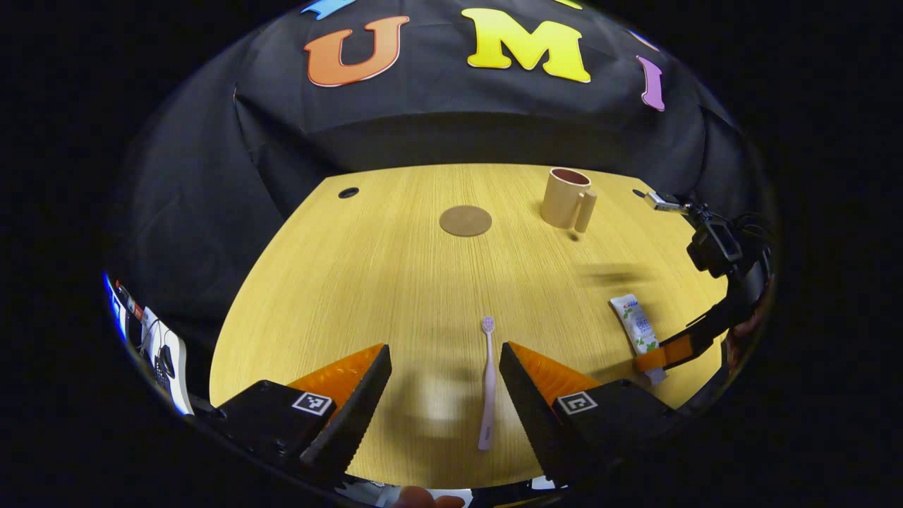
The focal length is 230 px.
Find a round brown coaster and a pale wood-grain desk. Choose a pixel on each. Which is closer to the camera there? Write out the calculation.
Round brown coaster: pixel (465, 221), depth ≈ 40.9 cm
Pale wood-grain desk: pixel (394, 281), depth ≈ 30.4 cm
Compare the depths: 30.4 < 40.9
Closer to the camera: pale wood-grain desk
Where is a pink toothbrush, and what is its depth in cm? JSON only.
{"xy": [489, 384], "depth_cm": 19.1}
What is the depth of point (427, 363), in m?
0.22
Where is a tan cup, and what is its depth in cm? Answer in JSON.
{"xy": [563, 199], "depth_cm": 34.4}
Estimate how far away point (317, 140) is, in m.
0.52
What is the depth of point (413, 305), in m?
0.27
